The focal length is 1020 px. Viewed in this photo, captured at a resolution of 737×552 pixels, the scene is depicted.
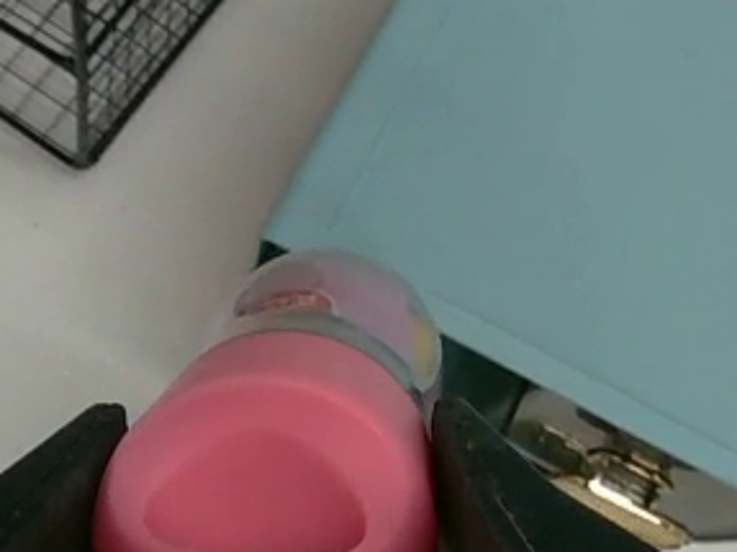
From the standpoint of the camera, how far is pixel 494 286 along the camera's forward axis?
26.5cm

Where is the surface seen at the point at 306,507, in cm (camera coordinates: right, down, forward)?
(-0.7, 2.7, 11.6)

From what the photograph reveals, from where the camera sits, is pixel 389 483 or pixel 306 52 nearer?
pixel 389 483

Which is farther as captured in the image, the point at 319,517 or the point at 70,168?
the point at 70,168

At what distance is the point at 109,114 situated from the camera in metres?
0.41

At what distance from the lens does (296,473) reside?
0.12 m

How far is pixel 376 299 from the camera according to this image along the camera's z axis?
18.2 cm

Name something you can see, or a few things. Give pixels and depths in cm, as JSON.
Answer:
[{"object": "open drawer", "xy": [622, 476], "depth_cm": 28.5}, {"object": "pink-capped tube", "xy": [268, 545], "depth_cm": 11.5}]

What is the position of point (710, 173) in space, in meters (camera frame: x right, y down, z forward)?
(0.095, -0.028, 0.287)

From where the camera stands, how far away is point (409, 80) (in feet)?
0.91

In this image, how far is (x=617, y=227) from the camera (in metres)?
0.28

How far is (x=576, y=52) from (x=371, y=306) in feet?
0.47

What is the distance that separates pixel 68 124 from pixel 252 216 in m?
0.09

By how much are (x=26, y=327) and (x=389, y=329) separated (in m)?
0.25

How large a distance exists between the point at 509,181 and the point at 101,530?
183 millimetres

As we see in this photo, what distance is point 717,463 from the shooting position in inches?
10.32

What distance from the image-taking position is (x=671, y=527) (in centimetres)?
28.3

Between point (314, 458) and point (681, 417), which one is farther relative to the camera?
point (681, 417)
